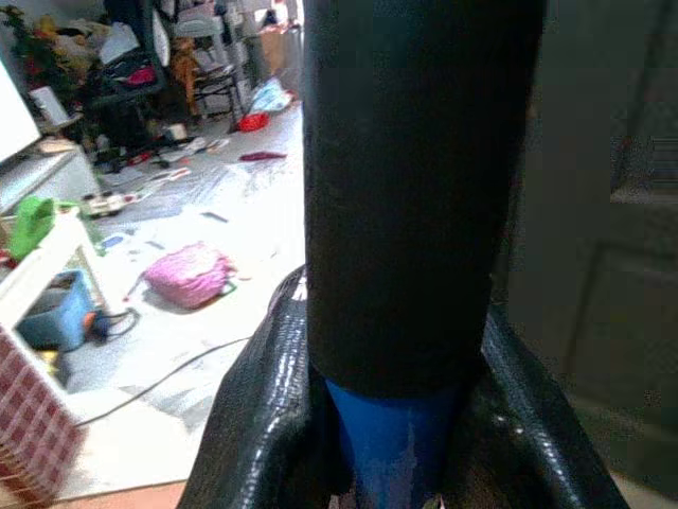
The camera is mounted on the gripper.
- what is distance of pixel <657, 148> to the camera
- ~52.6 cm
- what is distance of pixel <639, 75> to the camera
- ~49.9 cm
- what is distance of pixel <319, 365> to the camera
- ~6.2 cm
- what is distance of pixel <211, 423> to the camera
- ~6.3 cm
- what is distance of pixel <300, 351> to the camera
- ~6.4 cm
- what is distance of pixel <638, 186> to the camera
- ~55.9 cm
